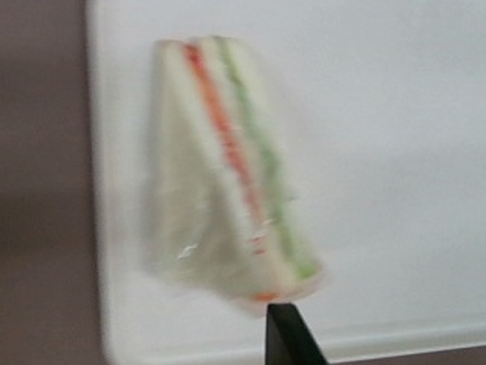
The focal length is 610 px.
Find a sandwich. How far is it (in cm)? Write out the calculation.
Position in the image: (228, 173)
Endpoints: (165, 40), (246, 299)
Apparent size = √((246 - 165)² + (299 - 40)²) = 271 px
Real size ≈ 14.6 cm
Distance = focal length × real size / apparent size = 610 × 14.6 / 271 = 32.9 cm
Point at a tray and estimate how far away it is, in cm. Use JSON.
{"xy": [477, 120], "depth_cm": 38.7}
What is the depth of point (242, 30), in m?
0.351
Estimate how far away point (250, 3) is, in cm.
34.9
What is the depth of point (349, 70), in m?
0.366
